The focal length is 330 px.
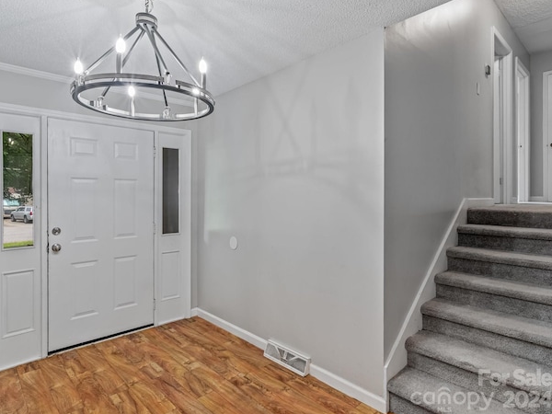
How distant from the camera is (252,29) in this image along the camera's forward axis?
2.11 m

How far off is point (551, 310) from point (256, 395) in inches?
79.3

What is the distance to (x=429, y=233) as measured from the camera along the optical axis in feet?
8.36

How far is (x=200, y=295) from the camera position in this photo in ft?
12.4

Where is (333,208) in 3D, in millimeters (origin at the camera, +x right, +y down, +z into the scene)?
(411, 9, 2352)

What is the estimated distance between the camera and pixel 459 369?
2046mm

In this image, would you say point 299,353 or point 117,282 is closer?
point 299,353

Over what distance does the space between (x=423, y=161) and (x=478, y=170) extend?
129 centimetres

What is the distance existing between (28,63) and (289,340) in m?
3.04

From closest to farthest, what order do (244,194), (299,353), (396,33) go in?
1. (396,33)
2. (299,353)
3. (244,194)

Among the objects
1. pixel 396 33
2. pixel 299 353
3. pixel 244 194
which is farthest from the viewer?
pixel 244 194

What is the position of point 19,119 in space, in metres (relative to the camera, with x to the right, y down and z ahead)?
(-2.09, -0.72, 2.70)

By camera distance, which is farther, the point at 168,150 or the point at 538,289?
the point at 168,150

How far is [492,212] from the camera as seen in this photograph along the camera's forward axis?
9.67 ft

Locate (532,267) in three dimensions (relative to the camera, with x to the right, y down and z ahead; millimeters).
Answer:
(1833, 430, 2348)

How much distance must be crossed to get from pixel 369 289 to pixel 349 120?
1134mm

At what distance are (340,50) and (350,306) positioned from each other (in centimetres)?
178

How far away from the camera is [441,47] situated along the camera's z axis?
268cm

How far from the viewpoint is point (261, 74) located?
2.86m

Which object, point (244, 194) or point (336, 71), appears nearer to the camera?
point (336, 71)

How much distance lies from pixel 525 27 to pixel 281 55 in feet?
12.4

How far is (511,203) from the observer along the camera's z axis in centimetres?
403

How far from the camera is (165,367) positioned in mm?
2655
